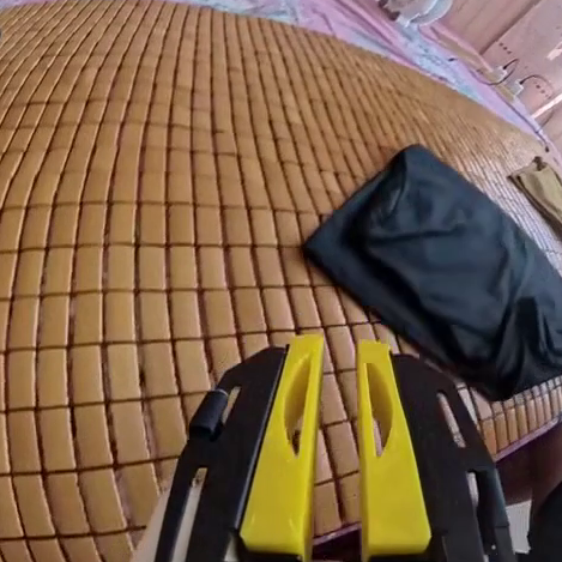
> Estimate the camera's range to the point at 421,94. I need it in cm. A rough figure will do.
The camera is 65 centimeters from the point at 421,94.
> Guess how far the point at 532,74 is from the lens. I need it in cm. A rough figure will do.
The point at 532,74 sits about 133 centimeters away.
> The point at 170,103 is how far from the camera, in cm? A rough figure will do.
Somewhere near 36 centimeters.
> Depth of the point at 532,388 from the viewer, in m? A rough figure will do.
About 0.32 meters.
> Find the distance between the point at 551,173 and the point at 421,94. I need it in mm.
Looks like 439 millimeters.
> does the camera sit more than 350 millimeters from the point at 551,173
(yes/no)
yes
